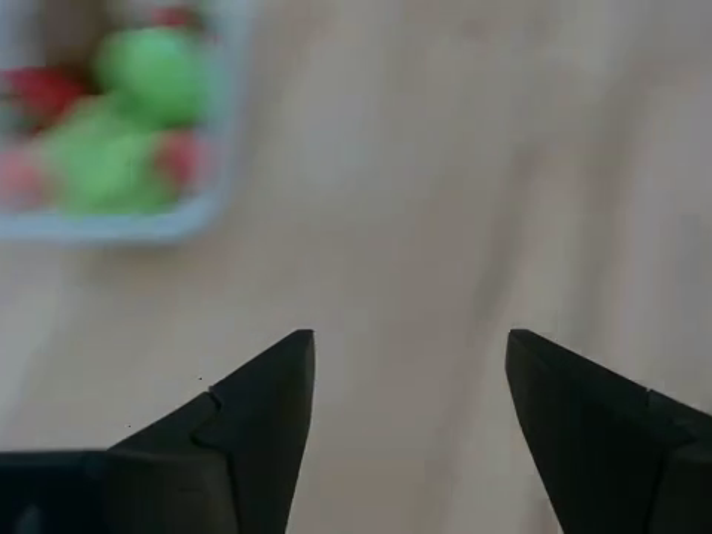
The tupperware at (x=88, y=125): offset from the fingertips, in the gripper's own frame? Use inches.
Shift 5.5 inches left, 1.7 inches up and 5.1 inches forward.

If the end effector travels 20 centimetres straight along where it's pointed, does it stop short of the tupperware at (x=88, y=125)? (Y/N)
N

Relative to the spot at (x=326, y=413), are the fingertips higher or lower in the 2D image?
In the 2D image, the fingertips appear higher than the spot at (x=326, y=413).

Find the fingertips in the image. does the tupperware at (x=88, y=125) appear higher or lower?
In the image, the tupperware at (x=88, y=125) appears higher than the fingertips.

